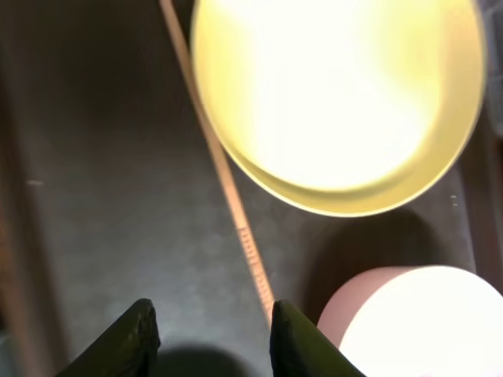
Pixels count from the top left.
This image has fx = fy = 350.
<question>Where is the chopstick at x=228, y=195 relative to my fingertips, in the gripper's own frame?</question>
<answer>Right by 1.2 cm, then down by 2.1 cm, then forward by 12.0 cm</answer>
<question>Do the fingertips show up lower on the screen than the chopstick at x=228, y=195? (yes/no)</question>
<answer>Yes</answer>
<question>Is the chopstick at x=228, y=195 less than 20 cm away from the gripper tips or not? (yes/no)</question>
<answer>Yes</answer>
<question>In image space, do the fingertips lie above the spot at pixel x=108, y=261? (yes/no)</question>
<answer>No</answer>
